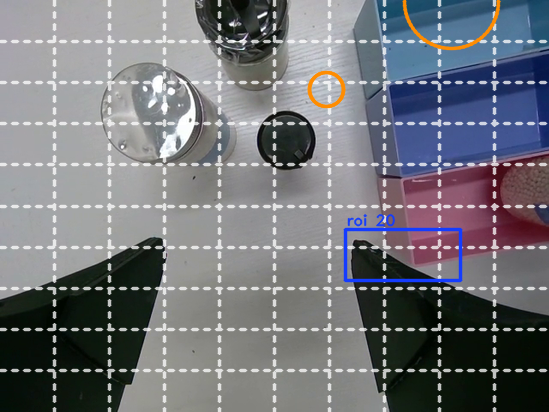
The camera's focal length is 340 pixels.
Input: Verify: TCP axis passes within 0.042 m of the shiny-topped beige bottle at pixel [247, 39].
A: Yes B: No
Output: A
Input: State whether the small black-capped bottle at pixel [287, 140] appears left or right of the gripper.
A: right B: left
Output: A
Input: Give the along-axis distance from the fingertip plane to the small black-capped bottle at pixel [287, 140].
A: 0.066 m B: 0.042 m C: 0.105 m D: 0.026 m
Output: C
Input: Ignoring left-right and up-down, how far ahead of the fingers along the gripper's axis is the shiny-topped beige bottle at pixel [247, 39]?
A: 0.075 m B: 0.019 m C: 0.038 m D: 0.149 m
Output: D
